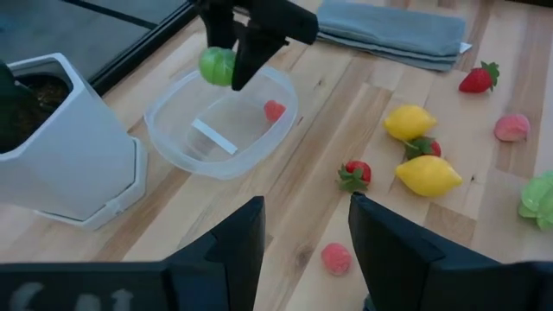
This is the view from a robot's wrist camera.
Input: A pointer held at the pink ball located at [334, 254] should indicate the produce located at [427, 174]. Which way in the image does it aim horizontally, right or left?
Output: Right.
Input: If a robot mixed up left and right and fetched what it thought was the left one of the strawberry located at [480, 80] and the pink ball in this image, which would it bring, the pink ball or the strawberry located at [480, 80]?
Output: The strawberry.
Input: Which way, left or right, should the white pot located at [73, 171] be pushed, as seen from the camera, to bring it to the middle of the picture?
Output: Right.
